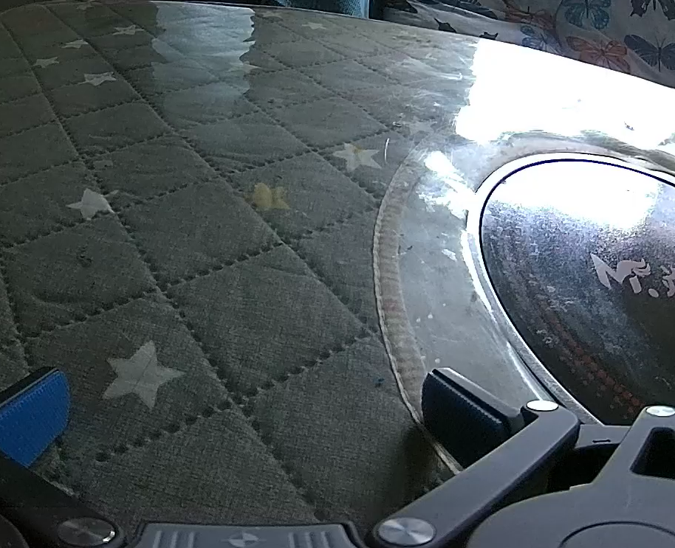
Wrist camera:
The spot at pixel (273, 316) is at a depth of 8 inches.
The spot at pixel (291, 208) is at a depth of 10 inches.
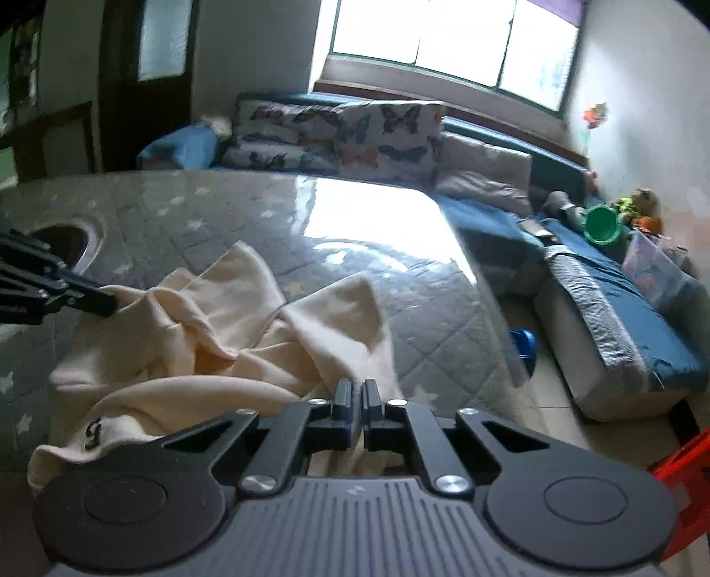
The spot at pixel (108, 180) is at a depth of 19 inches.
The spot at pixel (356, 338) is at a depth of 8 inches.
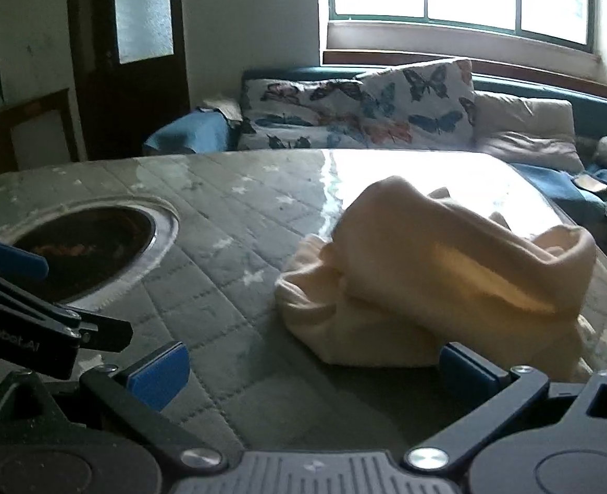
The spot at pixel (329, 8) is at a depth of 92 inches.
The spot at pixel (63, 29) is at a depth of 76 inches.
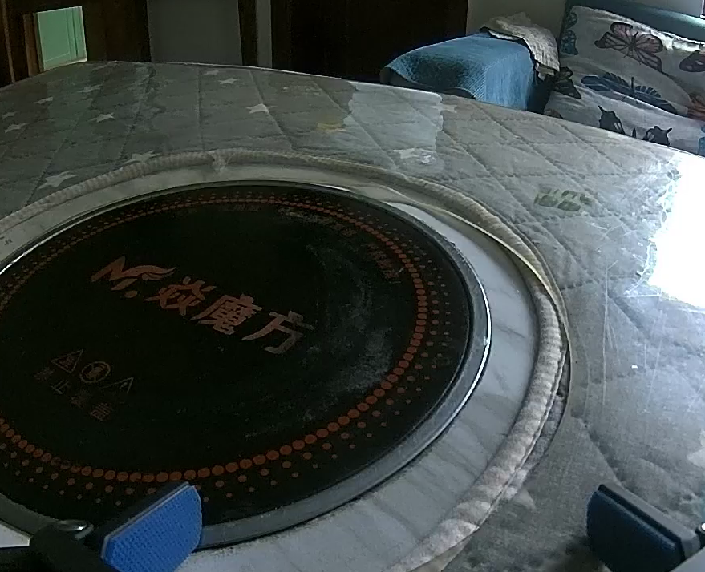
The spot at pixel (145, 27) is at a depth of 106 inches.
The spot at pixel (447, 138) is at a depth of 16 inches.
